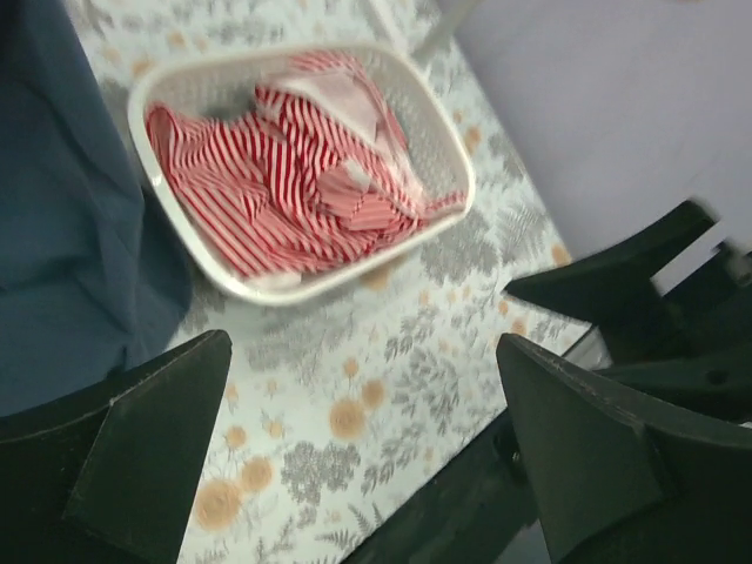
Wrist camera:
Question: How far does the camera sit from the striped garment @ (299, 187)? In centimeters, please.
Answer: 46.3

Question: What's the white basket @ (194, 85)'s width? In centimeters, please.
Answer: 23.9

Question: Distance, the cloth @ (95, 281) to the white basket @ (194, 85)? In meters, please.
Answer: 0.215

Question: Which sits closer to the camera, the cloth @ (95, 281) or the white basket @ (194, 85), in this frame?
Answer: cloth

